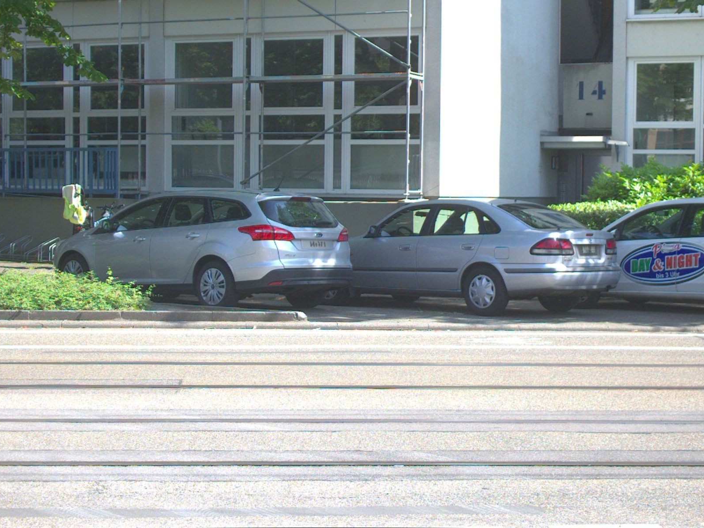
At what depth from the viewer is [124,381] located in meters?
11.6

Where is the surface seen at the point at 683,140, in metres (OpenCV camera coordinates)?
(7.62, -2.82, 34.83)

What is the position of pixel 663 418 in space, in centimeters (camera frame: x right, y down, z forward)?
(207, 102, 1006)

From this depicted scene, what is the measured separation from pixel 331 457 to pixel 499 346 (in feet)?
20.4

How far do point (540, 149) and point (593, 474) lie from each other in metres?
23.7

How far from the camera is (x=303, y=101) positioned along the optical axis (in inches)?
1311

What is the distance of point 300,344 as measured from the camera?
14.7m

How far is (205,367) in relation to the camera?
40.9 feet

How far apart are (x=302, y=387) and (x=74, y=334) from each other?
4.89m

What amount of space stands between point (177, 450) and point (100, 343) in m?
6.10

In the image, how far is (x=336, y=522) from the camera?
7048 mm

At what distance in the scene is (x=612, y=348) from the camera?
47.5 ft

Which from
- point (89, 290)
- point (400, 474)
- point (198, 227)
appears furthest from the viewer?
point (198, 227)

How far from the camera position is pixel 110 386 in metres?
11.4

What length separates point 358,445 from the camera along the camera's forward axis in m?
8.93

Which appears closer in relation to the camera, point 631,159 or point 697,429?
point 697,429

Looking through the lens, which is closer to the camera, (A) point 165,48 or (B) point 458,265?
(B) point 458,265

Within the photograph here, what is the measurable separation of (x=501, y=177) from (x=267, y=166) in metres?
4.53

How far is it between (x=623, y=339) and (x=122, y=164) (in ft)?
45.3

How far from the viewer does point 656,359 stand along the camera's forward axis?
13544mm

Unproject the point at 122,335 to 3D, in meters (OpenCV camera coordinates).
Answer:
(-2.39, 0.73, 15.65)

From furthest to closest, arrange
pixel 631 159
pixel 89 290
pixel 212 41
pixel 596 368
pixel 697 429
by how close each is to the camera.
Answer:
pixel 631 159, pixel 212 41, pixel 89 290, pixel 596 368, pixel 697 429

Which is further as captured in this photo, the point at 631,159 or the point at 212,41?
the point at 631,159
